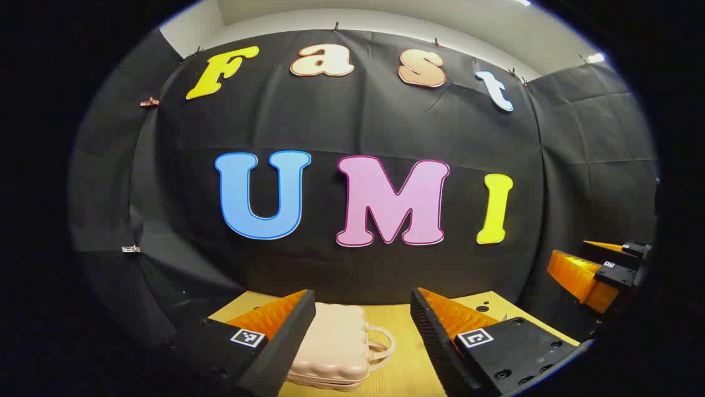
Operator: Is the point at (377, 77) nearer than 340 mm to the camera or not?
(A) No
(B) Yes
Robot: (A) No
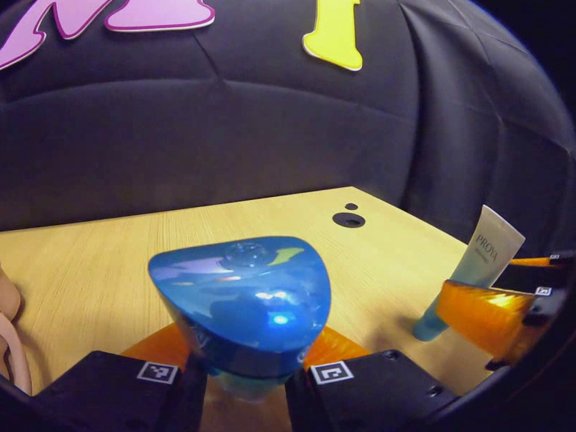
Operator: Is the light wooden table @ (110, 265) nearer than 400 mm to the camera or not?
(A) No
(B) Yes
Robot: (B) Yes
